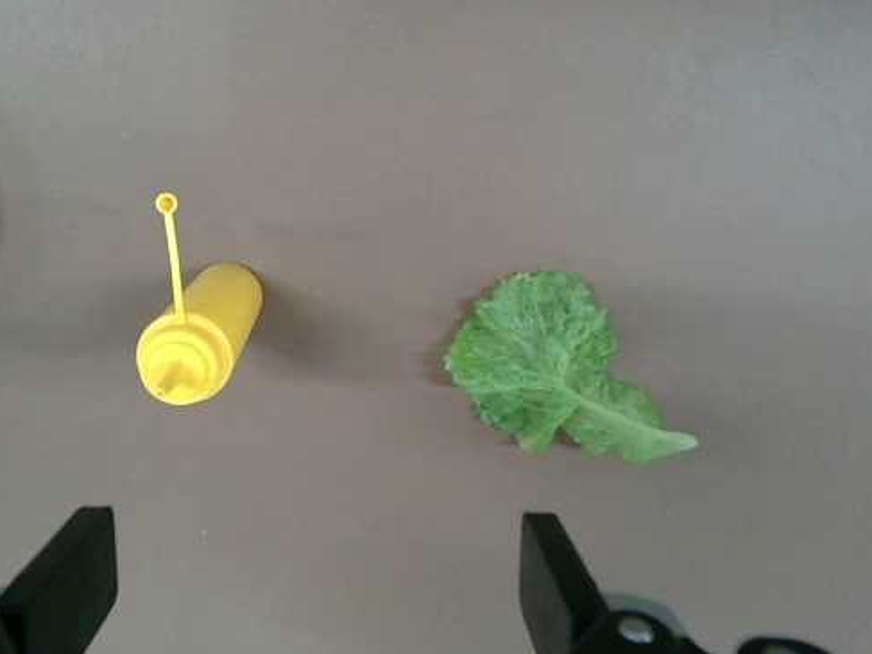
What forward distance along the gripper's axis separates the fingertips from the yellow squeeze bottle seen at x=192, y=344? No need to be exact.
approx. 7 in
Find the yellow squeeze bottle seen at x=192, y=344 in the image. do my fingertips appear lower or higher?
lower
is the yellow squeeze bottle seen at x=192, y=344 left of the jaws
yes
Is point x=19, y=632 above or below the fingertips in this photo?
below
